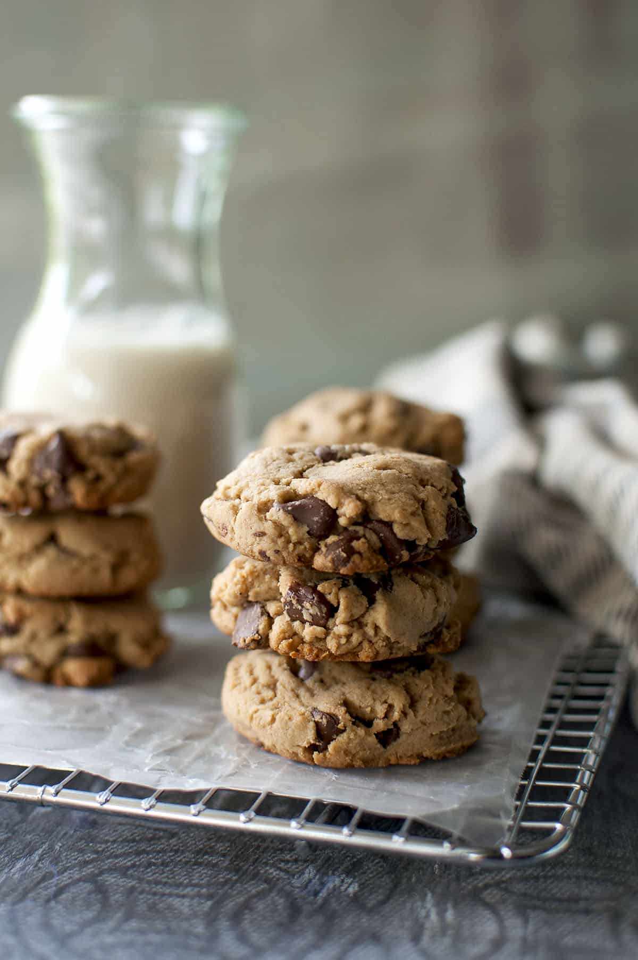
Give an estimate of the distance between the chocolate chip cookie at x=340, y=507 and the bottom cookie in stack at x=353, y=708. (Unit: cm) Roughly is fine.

It's about 6 cm.

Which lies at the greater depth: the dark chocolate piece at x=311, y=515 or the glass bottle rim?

The glass bottle rim is the more distant one.

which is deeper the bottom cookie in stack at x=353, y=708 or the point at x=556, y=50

The point at x=556, y=50 is further away.

